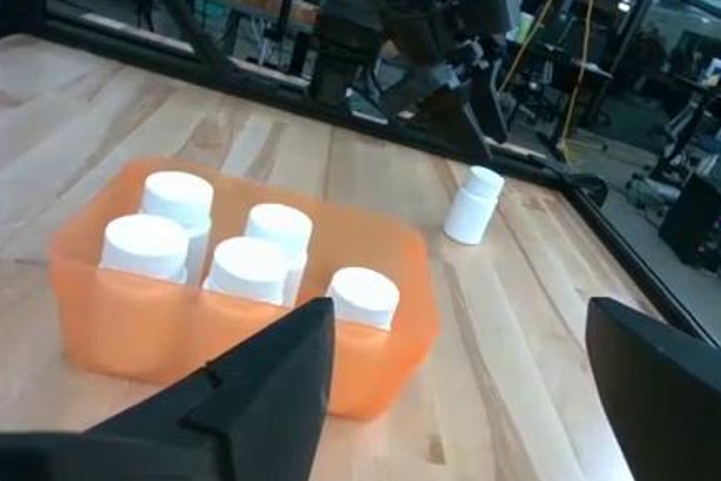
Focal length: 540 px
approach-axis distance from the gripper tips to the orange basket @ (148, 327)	0.117m
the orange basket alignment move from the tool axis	left by 0.134m; down by 0.068m
